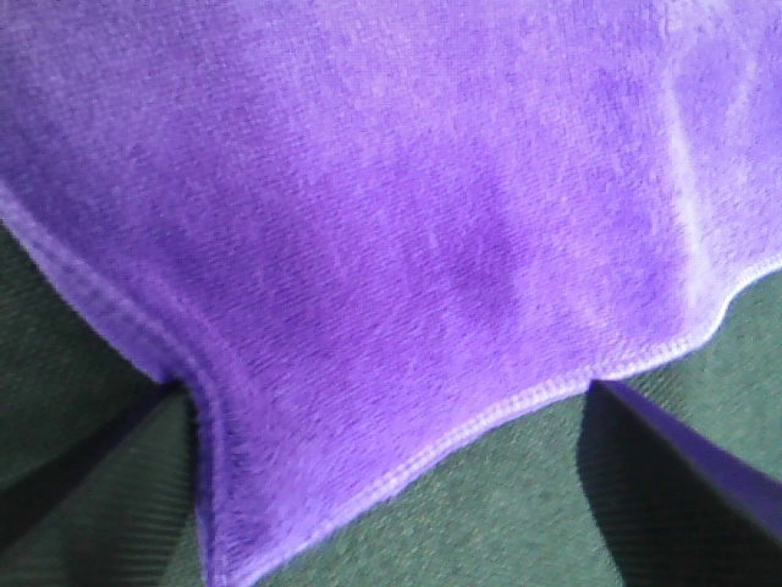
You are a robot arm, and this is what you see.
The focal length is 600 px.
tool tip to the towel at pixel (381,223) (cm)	4.1
